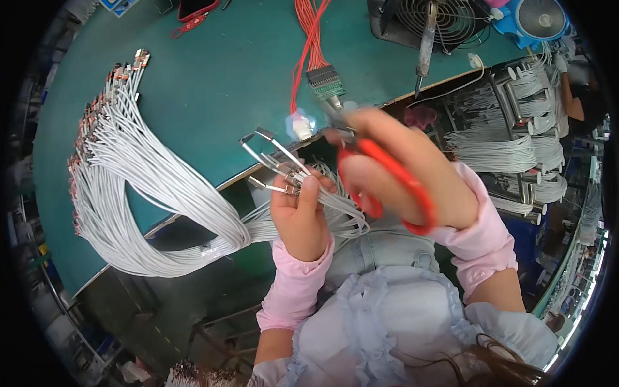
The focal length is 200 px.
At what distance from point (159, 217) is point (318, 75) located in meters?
0.288

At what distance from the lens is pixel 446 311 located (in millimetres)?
167

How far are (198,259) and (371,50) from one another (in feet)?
1.468

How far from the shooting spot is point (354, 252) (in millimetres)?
359

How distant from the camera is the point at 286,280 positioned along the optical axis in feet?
0.843

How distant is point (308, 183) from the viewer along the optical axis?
0.212 meters

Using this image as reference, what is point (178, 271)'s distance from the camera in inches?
11.86

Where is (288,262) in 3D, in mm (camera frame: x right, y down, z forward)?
(-26, 85, 237)

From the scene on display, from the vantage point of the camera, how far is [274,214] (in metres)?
0.228

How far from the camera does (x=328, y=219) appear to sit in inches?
15.62

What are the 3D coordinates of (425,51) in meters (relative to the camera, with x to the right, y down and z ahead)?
(0.112, -0.135, 0.133)

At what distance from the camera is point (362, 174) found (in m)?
0.116

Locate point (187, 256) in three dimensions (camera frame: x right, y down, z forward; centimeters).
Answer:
(-23.2, 12.2, 31.8)

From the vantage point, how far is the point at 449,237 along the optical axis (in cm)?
14.7

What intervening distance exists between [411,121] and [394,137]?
0.969 metres
